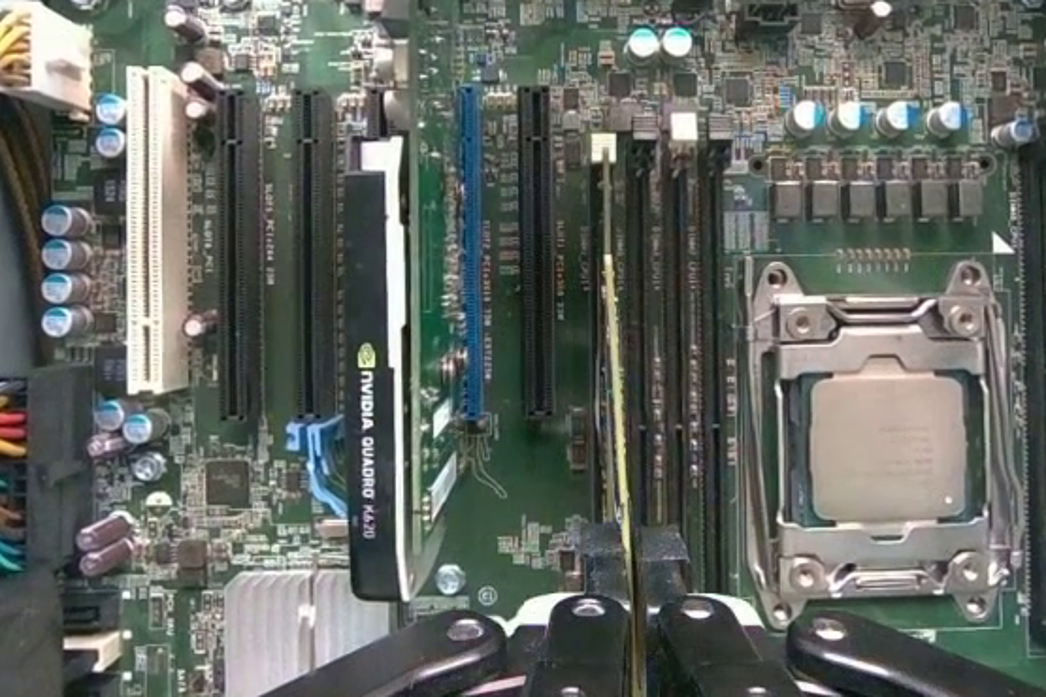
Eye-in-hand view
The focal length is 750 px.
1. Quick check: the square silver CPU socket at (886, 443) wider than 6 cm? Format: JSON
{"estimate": false}
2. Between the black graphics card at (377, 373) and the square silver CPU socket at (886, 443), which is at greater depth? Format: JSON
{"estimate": "square silver CPU socket"}
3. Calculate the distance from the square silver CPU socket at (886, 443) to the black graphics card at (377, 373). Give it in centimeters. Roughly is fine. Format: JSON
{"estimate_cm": 14}
